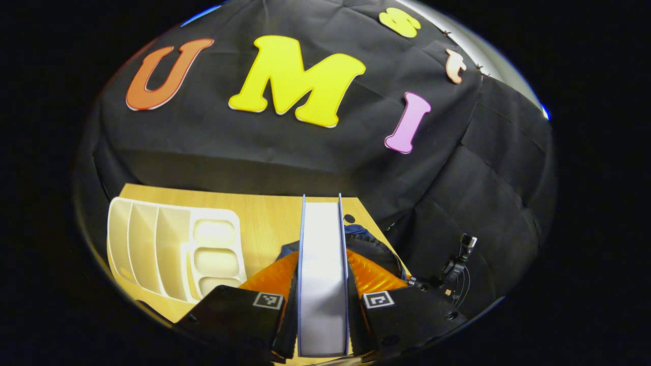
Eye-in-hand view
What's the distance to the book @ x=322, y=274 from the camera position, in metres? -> about 0.101 metres
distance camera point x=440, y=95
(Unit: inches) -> about 19.2 inches
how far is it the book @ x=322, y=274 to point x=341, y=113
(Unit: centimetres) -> about 48.9 centimetres
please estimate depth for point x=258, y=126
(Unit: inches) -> about 15.2 inches
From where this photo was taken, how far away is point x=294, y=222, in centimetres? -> about 54.6 centimetres
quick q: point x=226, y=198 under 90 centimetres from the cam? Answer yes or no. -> yes
